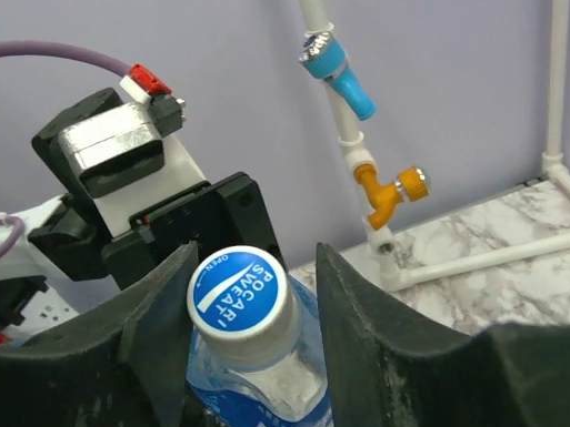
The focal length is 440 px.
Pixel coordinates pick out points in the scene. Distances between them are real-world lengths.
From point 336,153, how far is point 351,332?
2.339 feet

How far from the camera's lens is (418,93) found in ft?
2.41

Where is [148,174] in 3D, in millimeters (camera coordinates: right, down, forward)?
(-72, -21, 228)

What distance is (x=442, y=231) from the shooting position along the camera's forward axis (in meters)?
0.84

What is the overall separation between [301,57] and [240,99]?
306 mm

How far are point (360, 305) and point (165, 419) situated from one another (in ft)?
0.18

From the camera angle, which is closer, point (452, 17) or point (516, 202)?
point (452, 17)

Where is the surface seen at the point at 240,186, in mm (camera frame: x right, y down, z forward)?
(-24, -15, 234)

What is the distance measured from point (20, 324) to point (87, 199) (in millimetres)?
288

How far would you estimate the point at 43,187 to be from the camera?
718 millimetres

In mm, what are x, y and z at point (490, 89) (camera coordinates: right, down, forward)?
(359, -218, 754)

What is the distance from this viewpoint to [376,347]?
0.06 meters

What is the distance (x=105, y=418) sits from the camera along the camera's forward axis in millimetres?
70

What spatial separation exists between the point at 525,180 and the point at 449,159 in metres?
0.19

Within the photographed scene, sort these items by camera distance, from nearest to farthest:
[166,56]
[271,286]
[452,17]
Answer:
1. [271,286]
2. [166,56]
3. [452,17]

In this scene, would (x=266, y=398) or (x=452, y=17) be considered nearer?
(x=266, y=398)

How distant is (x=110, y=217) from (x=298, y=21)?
50.2cm

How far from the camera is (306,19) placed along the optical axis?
46.8cm

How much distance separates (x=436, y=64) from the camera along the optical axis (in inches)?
27.91

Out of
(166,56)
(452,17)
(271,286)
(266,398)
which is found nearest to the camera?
(271,286)

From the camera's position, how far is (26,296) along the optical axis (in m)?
0.51

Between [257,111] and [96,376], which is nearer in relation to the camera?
[96,376]

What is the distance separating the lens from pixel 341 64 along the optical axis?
15.51 inches
